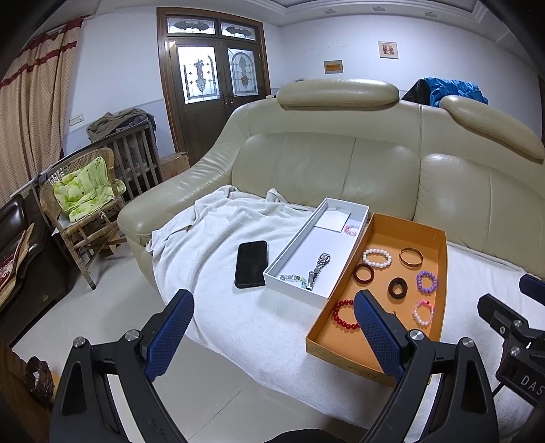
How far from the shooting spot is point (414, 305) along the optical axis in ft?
1.03

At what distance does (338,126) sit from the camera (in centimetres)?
69.5

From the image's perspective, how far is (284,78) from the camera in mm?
3558

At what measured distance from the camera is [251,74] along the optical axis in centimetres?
294.2

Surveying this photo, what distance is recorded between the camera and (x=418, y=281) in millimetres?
346

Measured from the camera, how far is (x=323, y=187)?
25.19 inches

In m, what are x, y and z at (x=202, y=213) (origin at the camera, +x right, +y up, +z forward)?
(-0.239, 0.073, 0.689)

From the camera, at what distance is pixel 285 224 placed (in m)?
0.60

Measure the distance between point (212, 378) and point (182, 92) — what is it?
3030 millimetres

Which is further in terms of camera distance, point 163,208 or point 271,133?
point 271,133

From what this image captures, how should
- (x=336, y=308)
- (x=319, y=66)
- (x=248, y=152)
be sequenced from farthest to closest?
(x=319, y=66) → (x=248, y=152) → (x=336, y=308)

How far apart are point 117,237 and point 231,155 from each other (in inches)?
45.42

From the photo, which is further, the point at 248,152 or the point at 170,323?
the point at 248,152

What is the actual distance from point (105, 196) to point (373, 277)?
1.50 metres

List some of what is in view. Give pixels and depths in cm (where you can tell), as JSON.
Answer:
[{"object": "white box", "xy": [282, 253], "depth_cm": 44.5}, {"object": "pale green bead strand", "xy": [292, 277]}, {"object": "black phone", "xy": [250, 262], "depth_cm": 47.5}, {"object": "metal watch", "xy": [317, 266], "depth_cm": 43.4}, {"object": "small pink bracelet", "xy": [352, 228]}, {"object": "white card", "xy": [332, 219], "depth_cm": 57.3}]

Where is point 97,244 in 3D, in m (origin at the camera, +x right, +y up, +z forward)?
(-1.283, -0.073, 1.137)

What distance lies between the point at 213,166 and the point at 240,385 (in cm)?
89.7

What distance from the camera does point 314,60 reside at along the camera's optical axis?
301.2cm
